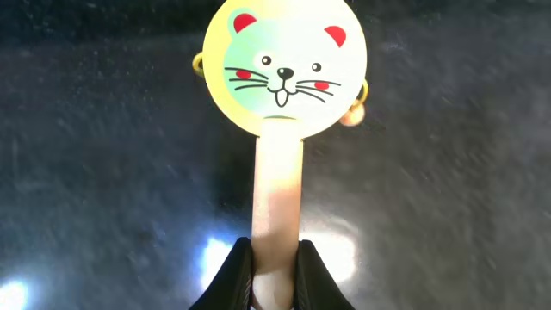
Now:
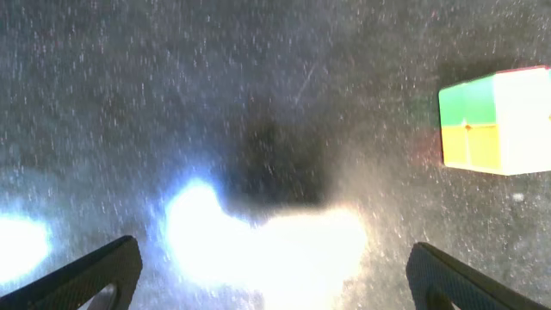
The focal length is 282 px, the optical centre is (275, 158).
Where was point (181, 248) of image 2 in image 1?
out of view
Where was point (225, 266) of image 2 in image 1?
out of view
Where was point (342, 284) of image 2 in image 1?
out of view
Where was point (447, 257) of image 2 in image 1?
on the gripper
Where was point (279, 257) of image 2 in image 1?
out of view
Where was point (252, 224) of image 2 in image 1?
out of view
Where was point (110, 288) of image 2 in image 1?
on the gripper
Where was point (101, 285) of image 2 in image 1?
on the gripper
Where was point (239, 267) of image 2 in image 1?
out of view
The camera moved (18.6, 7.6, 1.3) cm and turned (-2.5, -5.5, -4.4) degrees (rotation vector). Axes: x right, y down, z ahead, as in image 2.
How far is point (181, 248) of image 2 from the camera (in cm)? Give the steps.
Match in image 1: out of view, so can't triangulate
Depth by eye ≈ 16.8 cm
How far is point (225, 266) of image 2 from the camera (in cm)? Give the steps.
Match in image 1: out of view, so can't triangulate
Depth by eye ≈ 16.8 cm
